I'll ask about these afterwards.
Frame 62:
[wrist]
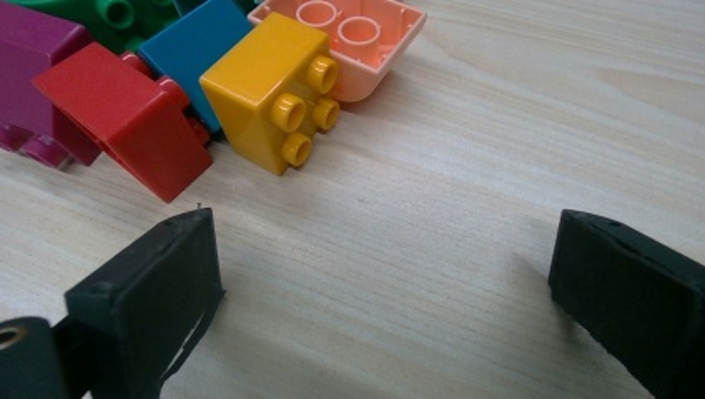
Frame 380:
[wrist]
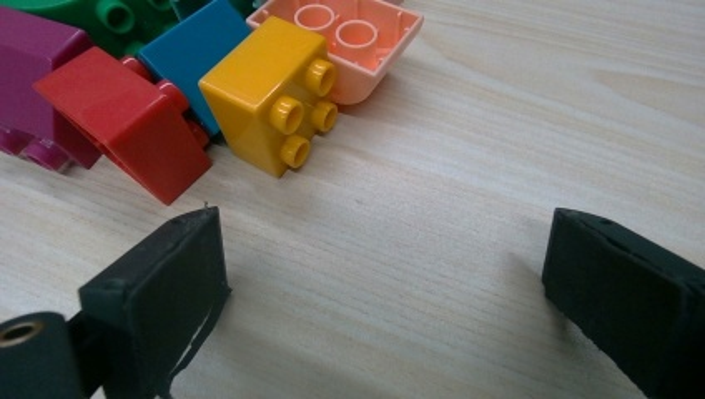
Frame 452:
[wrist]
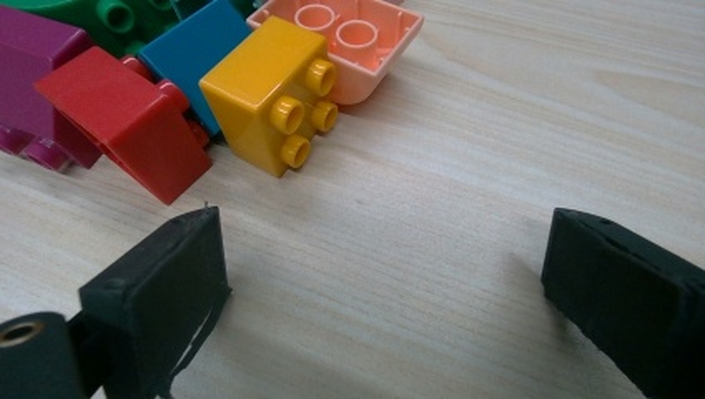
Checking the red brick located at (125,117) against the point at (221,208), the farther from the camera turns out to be the point at (221,208).
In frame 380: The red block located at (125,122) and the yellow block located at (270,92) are 3.5 cm apart.
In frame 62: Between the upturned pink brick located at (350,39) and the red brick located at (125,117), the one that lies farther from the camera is the upturned pink brick.
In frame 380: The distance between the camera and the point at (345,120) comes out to 12.7 cm.
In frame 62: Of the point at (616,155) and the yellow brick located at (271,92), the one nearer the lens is the yellow brick located at (271,92).
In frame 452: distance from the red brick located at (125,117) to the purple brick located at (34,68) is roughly 3.8 cm
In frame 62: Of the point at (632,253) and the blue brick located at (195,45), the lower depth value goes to the point at (632,253).
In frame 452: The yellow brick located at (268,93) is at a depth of 8.9 cm.
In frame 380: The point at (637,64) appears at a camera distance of 13.9 cm.
